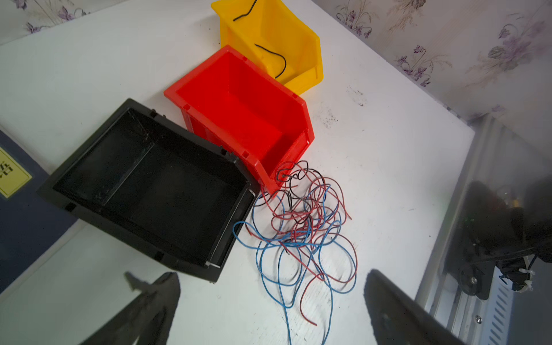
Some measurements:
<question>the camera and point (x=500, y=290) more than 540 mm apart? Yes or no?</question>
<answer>no</answer>
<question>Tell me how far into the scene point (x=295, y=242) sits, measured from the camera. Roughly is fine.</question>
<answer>271 mm</answer>
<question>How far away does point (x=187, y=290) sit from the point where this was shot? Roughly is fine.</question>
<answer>232 mm</answer>
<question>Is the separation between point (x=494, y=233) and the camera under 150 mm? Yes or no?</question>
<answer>no</answer>
